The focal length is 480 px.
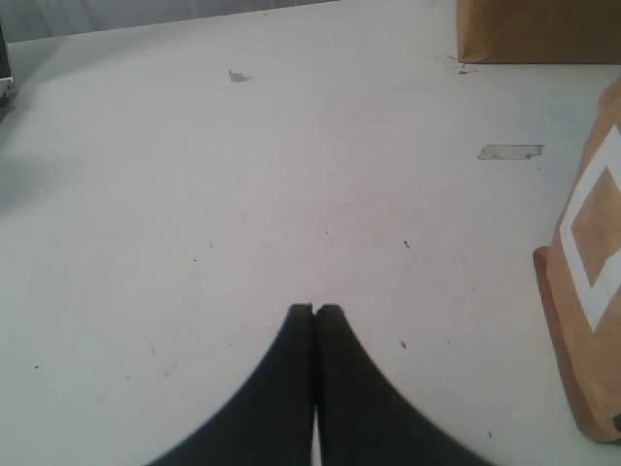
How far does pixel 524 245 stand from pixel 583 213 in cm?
7.9

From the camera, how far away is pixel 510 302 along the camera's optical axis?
0.916ft

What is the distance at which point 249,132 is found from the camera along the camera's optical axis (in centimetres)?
44.2

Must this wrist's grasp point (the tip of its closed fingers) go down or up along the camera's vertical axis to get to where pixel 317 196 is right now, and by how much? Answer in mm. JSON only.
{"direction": "up", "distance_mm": 43}

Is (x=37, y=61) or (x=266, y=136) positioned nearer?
(x=266, y=136)

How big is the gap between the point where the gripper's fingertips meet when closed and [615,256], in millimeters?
150

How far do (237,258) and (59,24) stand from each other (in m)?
0.552

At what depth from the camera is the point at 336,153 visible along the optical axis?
407 millimetres

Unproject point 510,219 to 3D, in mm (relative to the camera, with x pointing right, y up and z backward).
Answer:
(139, -6, -331)

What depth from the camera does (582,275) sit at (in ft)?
0.763

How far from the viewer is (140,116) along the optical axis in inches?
18.93

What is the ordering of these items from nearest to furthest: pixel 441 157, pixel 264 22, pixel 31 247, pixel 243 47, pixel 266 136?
pixel 31 247 → pixel 441 157 → pixel 266 136 → pixel 243 47 → pixel 264 22

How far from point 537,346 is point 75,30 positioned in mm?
702

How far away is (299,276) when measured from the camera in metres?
0.305

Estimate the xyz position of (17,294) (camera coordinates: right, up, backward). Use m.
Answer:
(-0.186, -0.053, -0.309)

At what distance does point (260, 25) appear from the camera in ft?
2.125

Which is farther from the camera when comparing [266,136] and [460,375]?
[266,136]

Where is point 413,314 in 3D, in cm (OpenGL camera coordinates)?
(6.1, -5.9, -27.7)

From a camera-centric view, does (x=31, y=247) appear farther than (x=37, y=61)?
No

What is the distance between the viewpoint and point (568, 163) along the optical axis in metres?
0.375

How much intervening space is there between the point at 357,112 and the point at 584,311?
28.3 cm

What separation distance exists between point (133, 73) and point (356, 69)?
0.848 feet

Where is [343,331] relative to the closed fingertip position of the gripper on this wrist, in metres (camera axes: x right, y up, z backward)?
(0.006, 0.007, 0.019)

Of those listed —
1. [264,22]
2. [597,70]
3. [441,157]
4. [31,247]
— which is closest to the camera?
[31,247]

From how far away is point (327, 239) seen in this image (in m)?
0.328

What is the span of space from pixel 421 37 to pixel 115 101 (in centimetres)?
35.8

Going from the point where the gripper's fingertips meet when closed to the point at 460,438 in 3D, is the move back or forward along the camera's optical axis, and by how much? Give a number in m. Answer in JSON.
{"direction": "forward", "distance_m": 0.103}
